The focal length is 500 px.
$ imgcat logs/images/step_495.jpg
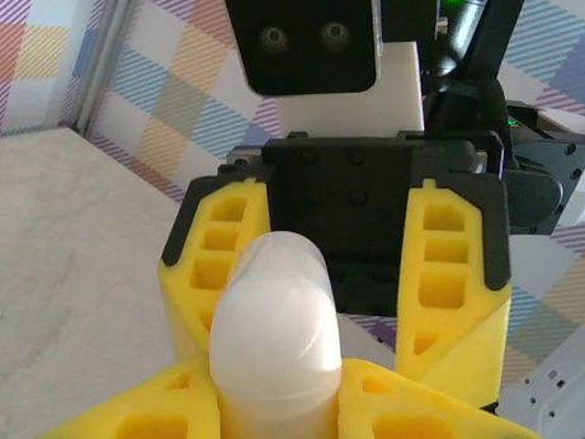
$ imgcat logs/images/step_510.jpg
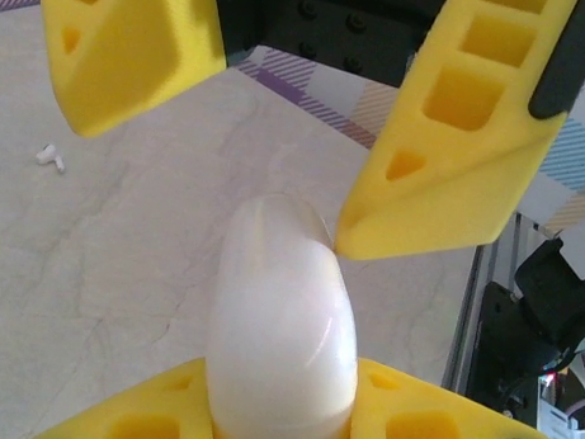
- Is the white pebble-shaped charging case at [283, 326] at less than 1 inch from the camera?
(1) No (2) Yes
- 1
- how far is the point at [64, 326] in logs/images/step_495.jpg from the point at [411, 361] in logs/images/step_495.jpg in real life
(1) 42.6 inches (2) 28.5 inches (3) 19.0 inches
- 3
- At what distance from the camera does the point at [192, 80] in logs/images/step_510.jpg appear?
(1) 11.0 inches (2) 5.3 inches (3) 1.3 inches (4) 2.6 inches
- 2
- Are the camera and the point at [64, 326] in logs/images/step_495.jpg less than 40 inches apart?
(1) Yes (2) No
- 1
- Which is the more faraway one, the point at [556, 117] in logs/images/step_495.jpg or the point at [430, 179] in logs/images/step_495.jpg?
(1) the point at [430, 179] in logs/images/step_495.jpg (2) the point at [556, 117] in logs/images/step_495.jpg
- 2
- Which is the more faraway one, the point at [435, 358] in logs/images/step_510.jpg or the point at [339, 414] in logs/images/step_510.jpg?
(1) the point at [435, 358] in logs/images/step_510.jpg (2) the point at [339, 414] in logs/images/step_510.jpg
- 1
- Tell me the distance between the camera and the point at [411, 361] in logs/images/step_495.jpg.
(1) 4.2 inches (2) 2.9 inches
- 1
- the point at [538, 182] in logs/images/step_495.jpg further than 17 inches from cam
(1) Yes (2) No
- 2
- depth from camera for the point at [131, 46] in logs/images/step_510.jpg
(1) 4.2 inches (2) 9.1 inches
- 1
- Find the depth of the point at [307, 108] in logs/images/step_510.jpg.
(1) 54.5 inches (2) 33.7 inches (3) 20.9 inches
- 2
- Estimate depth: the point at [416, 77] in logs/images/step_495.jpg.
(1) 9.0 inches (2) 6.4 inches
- 2
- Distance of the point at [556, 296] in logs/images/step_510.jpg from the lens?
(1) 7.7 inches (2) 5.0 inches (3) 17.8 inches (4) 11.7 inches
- 3
